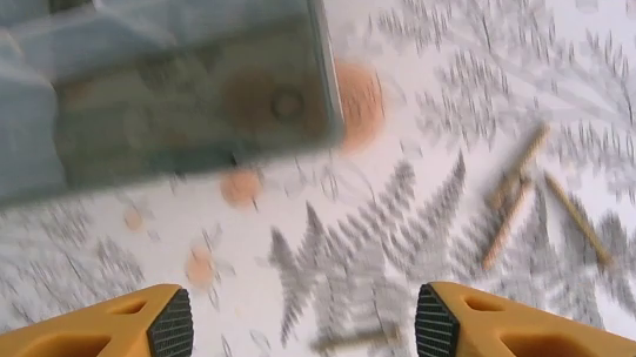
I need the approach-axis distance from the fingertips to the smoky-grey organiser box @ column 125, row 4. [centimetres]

10.5 cm

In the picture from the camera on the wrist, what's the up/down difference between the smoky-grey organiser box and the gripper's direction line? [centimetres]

4.1 cm up

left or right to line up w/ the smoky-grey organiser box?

left

